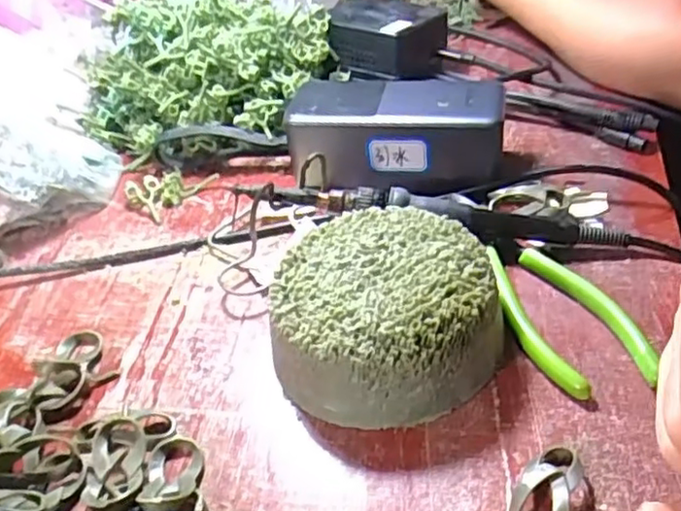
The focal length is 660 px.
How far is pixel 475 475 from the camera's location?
10.33 inches

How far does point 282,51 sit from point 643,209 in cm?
25.6

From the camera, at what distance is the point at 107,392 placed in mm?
325

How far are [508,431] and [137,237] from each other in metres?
0.257

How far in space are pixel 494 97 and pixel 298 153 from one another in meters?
0.124

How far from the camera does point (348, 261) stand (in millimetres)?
305

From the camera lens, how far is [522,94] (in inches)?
18.24

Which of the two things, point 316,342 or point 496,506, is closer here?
point 496,506

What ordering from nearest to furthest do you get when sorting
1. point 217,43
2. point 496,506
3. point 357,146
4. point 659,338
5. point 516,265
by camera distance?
point 496,506 < point 659,338 < point 516,265 < point 357,146 < point 217,43

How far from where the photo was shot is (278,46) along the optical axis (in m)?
0.461

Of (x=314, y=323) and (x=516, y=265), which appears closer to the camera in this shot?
(x=314, y=323)

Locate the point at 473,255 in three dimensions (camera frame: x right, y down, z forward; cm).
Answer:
(6.1, 0.0, 30.0)

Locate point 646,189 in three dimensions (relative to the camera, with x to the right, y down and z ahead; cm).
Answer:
(17.9, -3.8, 38.0)

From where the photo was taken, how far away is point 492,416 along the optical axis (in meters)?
0.284

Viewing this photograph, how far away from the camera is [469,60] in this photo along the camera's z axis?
49.0 cm

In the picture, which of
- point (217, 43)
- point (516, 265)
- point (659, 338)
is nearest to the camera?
point (659, 338)

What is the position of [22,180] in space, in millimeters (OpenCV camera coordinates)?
(-188, -44, 413)

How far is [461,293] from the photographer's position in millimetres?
282

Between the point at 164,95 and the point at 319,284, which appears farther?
the point at 164,95

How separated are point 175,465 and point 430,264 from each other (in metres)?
0.142

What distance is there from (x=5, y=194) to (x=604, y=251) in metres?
0.346

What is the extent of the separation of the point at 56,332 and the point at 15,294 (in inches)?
1.88

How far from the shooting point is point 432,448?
0.276 metres
